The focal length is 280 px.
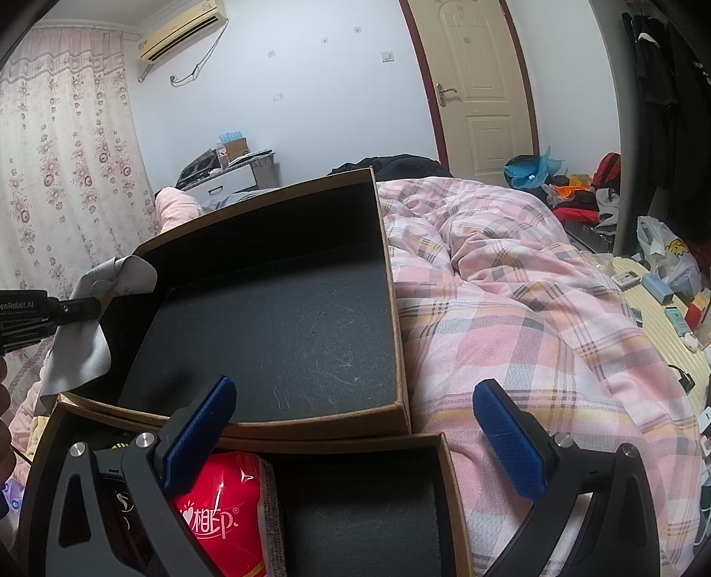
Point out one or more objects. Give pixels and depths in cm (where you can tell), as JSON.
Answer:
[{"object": "red tissue pack", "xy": [221, 515], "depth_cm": 8.3}, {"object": "cloth", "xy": [79, 350]}, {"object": "pink plaid quilt", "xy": [514, 319], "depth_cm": 16.2}]

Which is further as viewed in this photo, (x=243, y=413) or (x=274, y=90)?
(x=274, y=90)

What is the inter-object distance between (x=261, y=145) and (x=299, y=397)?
85.02 inches

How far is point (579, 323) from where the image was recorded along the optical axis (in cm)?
17.6

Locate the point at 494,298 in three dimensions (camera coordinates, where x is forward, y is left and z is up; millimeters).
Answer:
(202, -108, -7)

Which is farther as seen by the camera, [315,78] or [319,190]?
[315,78]

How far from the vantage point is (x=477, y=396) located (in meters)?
0.103

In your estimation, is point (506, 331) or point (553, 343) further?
point (506, 331)

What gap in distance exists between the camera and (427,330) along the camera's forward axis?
0.626 ft

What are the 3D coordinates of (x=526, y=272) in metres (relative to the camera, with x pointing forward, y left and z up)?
(0.254, -0.177, 0.019)

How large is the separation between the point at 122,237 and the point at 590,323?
2.079 m

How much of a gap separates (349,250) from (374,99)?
6.357 feet

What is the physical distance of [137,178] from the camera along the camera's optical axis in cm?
148.4

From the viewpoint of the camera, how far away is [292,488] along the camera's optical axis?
0.116 m

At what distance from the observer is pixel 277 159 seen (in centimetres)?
193.8

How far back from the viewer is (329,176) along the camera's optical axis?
0.252 m

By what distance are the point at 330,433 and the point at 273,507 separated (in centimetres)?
5.2

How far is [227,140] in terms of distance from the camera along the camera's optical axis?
1.652 m
